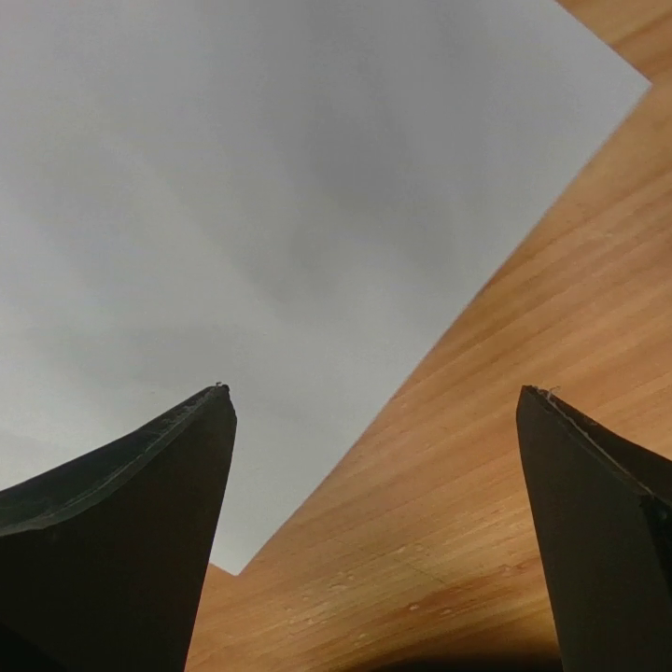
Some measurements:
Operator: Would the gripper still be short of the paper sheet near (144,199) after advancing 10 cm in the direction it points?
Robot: no
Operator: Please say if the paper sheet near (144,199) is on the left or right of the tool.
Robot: left
